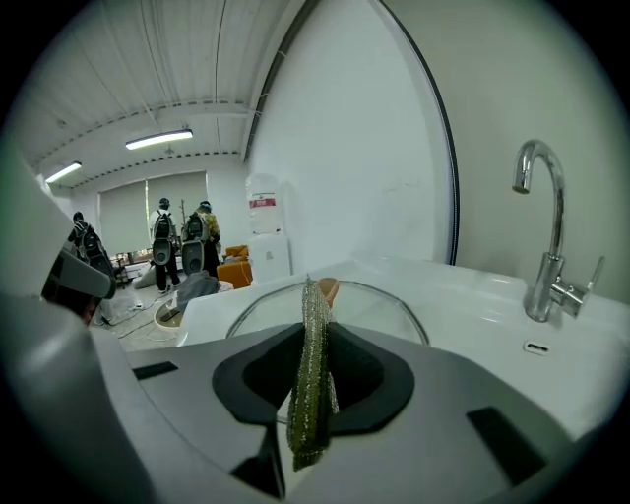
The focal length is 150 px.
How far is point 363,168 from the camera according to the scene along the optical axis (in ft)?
1.51

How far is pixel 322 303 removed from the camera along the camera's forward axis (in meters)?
0.12

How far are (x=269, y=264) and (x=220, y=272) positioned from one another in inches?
34.23

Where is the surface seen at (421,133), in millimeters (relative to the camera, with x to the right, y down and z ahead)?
(265, -294, 264)

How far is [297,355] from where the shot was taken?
0.295 feet

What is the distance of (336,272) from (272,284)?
18.9 centimetres

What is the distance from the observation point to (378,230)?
0.46 metres

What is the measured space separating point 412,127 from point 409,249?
1.084 ft

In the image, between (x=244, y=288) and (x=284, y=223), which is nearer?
(x=244, y=288)

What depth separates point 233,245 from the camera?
12.887 feet

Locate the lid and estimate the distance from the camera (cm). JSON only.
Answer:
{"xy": [394, 309], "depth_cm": 23.8}

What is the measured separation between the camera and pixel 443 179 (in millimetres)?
305

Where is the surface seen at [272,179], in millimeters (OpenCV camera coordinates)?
(-357, -589, 1130)

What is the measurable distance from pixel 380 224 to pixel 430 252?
0.573 ft

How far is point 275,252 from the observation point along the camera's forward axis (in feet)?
3.80

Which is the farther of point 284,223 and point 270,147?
point 270,147

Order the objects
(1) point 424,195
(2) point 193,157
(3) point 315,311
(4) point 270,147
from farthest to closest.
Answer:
(2) point 193,157 > (4) point 270,147 > (1) point 424,195 > (3) point 315,311

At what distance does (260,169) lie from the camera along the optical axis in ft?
6.72
